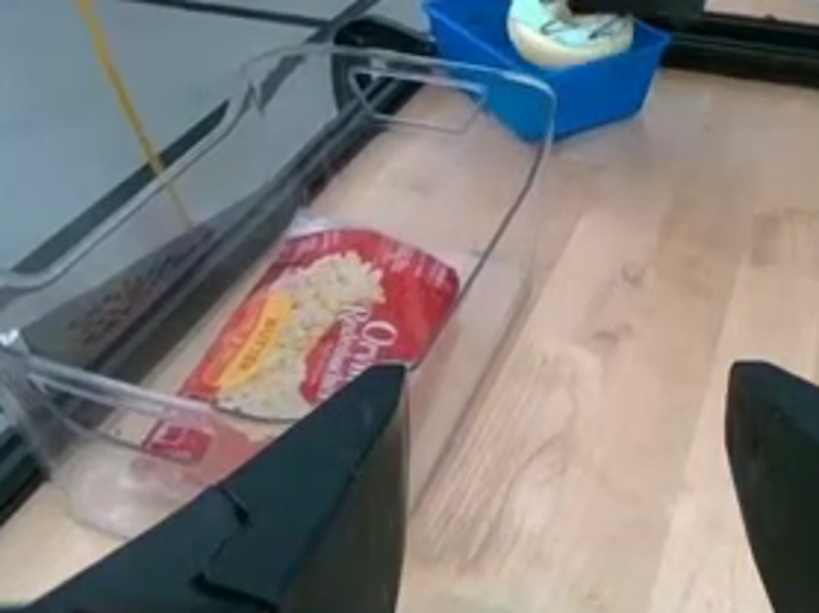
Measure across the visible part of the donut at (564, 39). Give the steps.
Physical size ~ 8.0 cm
Opposite edges: (508, 22), (631, 22)
Apparent size = 631 - 508 = 123 px
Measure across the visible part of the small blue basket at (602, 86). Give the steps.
Physical size ~ 15.5 cm
Opposite edges: (430, 23), (639, 104)
Apparent size = sqrt((639 - 430)**2 + (104 - 23)**2) = 224 px
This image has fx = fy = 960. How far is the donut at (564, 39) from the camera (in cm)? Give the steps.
Distance = focal length * physical size / apparent size = 960 * 8.0 / 123 = 62.4 cm
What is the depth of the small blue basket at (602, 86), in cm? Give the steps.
Distance = focal length * physical size / apparent size = 960 * 15.5 / 224 = 66.4 cm
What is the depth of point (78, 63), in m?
2.692
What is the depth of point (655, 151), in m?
0.615
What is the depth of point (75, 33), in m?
2.849
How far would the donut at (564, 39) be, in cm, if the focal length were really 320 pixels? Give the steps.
Distance = focal length * physical size / apparent size = 320 * 8.0 / 123 = 20.8 cm
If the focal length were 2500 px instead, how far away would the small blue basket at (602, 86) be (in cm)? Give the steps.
Distance = focal length * physical size / apparent size = 2500 * 15.5 / 224 = 173.0 cm
